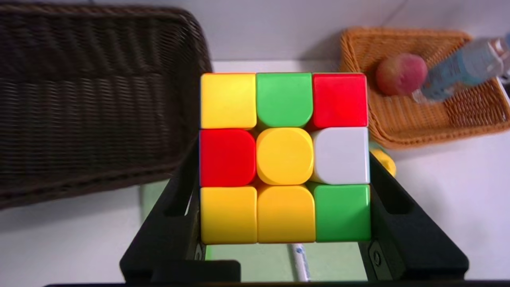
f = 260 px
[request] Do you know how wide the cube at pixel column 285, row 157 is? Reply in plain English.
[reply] The width across the cube at pixel column 285, row 157 works out to 18 millimeters.
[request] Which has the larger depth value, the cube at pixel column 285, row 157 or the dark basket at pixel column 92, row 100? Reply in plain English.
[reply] Of the cube at pixel column 285, row 157 and the dark basket at pixel column 92, row 100, the more remote from the camera is the dark basket.
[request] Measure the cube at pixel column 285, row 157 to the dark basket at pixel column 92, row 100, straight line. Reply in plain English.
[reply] Taking depth into account, the cube at pixel column 285, row 157 and the dark basket at pixel column 92, row 100 are 346 millimeters apart.
